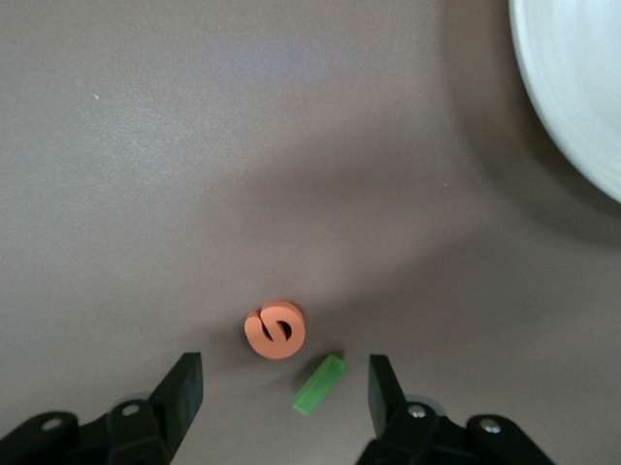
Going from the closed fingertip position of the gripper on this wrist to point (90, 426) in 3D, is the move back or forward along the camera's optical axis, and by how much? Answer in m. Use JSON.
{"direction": "back", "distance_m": 0.053}

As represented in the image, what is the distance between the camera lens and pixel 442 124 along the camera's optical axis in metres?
0.157

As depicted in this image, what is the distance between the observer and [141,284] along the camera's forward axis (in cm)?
16.9

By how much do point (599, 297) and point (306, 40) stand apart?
0.580ft

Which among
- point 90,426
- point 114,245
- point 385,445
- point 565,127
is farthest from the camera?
point 114,245

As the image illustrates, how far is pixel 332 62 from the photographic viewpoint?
0.151 meters

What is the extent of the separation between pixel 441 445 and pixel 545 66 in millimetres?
136

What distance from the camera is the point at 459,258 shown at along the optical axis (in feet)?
0.556

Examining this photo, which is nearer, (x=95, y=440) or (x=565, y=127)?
(x=95, y=440)

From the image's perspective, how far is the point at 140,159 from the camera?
157 mm

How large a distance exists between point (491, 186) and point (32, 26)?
198 mm

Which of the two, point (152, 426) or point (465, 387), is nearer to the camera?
point (152, 426)

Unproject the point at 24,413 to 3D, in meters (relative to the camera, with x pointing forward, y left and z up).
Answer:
(0.181, 0.140, -0.087)

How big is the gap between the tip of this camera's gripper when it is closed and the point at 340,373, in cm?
2.6

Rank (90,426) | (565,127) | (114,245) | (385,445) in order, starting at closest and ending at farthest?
(385,445) < (90,426) < (565,127) < (114,245)

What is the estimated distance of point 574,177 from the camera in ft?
0.532

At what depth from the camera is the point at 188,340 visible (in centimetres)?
17.5

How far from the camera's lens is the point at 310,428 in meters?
0.187

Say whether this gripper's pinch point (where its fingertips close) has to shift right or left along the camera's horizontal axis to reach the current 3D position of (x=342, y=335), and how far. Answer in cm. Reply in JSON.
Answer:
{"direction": "right", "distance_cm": 2.4}

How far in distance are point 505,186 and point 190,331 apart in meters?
0.156

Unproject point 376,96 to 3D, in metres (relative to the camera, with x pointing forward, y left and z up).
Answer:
(0.154, -0.026, 0.057)

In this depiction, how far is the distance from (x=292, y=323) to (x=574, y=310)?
0.439 feet

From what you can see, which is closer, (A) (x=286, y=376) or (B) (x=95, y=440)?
(B) (x=95, y=440)

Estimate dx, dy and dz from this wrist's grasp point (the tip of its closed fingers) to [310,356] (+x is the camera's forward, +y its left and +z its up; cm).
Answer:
(1.5, -0.9, 0.1)

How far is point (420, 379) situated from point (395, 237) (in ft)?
0.238

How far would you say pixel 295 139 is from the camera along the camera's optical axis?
15.7 cm

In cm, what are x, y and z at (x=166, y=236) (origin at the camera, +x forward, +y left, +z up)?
(16.4, 6.4, -0.1)
